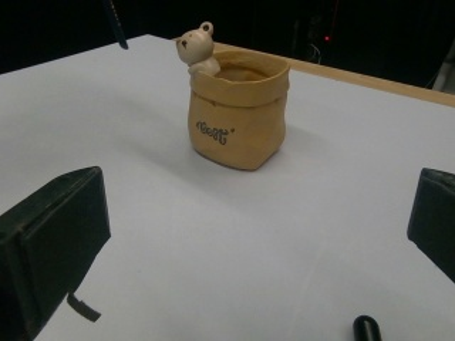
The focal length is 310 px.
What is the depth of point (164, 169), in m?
0.262
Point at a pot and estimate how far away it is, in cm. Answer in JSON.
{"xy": [238, 117], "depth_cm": 22.7}
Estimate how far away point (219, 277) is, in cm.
17.8
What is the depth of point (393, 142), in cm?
28.7
